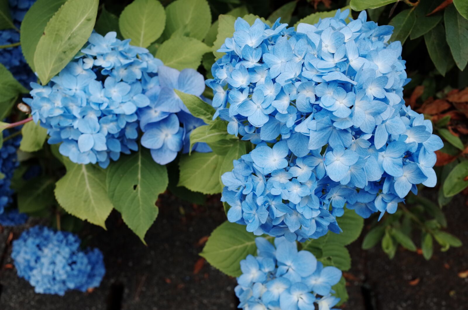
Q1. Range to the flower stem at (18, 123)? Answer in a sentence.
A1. The depth is 73.9cm.

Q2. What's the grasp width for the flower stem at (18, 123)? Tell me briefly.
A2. 0.5cm wide.

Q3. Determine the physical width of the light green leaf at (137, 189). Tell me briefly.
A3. About 7.3cm, judging by the image.

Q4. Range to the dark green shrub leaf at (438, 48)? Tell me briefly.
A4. Maybe 78.1cm.

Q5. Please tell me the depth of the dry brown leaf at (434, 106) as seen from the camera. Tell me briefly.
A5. 82.0cm from the camera.

